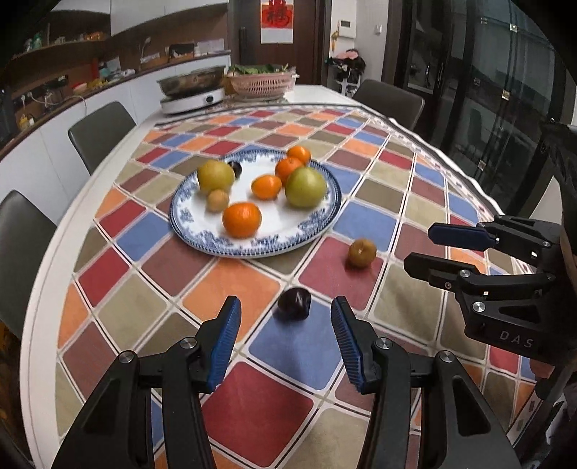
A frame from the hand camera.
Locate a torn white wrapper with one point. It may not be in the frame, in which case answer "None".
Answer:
None
depth from camera for the dark purple plum located at x=294, y=304
It may not be in the frame, in which case answer "None".
Answer:
0.163 metres
